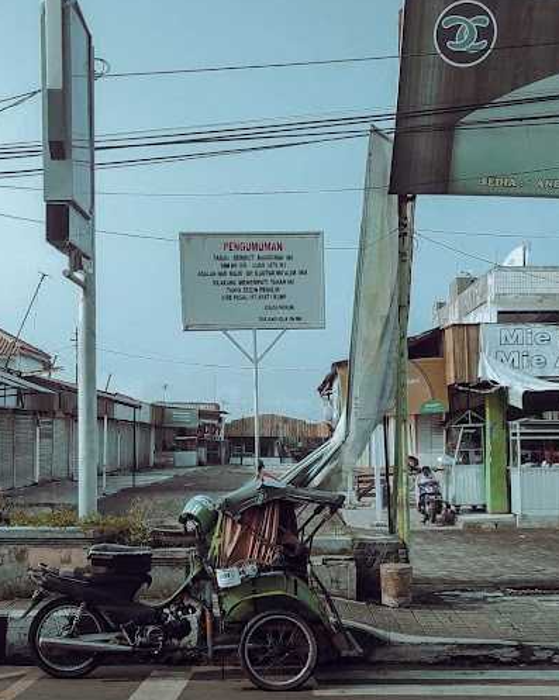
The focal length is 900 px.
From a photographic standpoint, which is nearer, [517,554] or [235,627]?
[235,627]

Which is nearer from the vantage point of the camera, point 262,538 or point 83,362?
point 262,538

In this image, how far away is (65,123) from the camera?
33.6 feet

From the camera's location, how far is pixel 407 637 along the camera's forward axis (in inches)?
319

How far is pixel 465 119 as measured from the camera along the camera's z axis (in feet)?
36.7

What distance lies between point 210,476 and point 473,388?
70.3ft

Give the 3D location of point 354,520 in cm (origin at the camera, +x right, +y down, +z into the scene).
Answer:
(154, 353, 1840)

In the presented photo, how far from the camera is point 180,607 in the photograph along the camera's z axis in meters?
7.14

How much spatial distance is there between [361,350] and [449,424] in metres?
10.6

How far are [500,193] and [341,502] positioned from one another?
5.59m

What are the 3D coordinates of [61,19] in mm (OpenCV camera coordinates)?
(-2444, -3708, 10238)

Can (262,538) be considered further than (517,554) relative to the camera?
No

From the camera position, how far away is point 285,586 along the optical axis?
22.8 ft

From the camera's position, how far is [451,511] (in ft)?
58.2

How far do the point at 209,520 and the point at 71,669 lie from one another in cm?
160

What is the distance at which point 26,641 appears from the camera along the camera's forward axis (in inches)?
317

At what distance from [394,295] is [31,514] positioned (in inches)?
195

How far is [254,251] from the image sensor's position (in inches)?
455

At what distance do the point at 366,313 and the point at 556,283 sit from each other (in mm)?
21740

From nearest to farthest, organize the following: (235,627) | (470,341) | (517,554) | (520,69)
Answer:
1. (235,627)
2. (520,69)
3. (517,554)
4. (470,341)

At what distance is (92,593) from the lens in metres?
7.08

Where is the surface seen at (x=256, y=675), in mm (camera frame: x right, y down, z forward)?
(-172, 2476, 6760)

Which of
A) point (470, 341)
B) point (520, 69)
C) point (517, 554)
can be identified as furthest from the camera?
point (470, 341)
